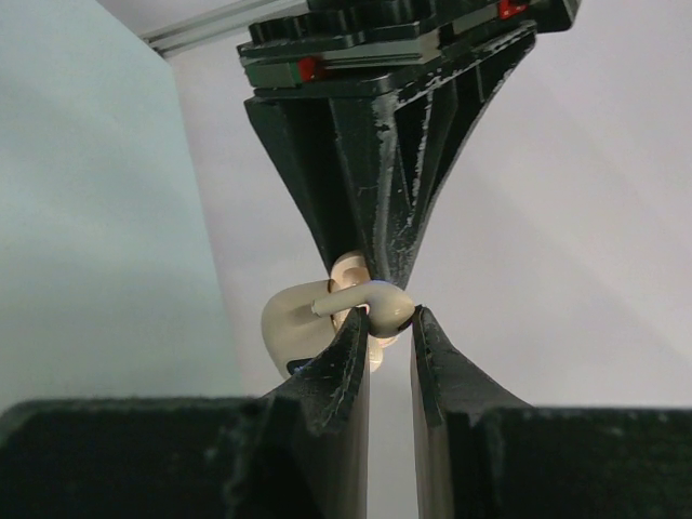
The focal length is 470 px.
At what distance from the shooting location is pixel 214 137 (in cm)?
74.0

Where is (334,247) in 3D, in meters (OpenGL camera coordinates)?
(-0.004, 0.005, -0.183)

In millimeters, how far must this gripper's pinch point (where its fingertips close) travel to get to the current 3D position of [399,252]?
31

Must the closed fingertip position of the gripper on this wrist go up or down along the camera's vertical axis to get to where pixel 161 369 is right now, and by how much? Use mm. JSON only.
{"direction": "down", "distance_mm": 103}

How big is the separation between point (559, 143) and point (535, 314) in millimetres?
248

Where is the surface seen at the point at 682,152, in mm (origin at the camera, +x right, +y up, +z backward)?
(473, 150, -604)

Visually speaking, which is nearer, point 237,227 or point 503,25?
point 503,25

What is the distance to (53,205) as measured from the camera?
1.469 ft

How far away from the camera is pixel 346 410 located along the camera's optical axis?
7.0 centimetres

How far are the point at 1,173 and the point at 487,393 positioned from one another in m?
0.46

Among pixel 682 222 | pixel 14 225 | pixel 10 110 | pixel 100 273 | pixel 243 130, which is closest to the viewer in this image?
pixel 14 225

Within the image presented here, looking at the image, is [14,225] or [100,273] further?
[100,273]

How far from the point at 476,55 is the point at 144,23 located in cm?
74.9

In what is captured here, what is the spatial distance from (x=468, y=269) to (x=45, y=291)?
48.3cm

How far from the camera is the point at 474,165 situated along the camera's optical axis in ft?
2.17

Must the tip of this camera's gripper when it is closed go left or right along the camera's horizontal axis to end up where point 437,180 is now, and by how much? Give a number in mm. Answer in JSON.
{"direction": "right", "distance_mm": 21}

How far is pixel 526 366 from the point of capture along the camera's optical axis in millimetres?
617

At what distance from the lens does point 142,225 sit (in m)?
0.57

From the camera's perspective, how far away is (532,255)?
2.069 feet

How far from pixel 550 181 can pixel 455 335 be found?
25.9cm

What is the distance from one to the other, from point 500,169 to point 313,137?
545mm

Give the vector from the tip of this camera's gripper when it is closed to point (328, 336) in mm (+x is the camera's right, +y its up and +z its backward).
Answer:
(-21, -9, -11)

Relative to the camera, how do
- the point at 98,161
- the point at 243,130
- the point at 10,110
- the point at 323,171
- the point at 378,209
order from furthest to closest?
the point at 243,130 → the point at 98,161 → the point at 10,110 → the point at 323,171 → the point at 378,209

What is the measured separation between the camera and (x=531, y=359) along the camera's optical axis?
61.6 centimetres

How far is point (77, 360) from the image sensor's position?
1.387ft

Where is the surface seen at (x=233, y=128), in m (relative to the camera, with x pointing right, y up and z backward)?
(-0.172, 0.202, -0.737)

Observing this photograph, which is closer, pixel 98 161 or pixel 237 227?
pixel 98 161
